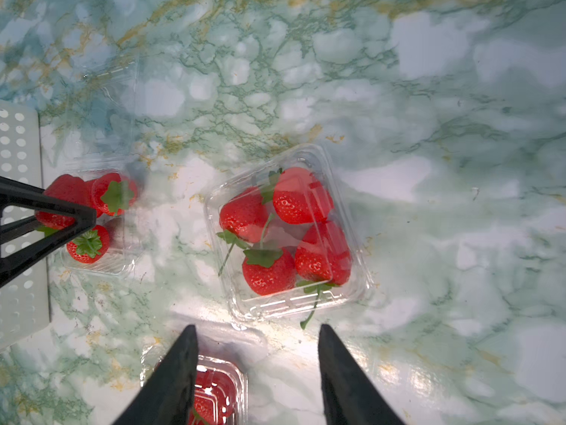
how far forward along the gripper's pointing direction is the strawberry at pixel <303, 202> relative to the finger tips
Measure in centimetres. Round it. Close to 9 cm.
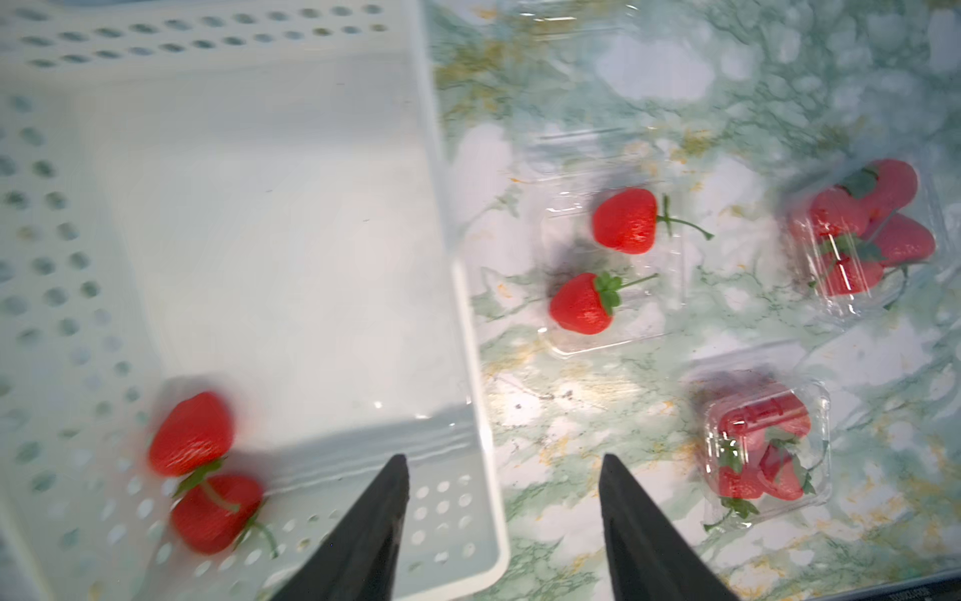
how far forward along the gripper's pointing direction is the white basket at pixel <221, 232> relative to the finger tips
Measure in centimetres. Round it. Close to 14 cm.
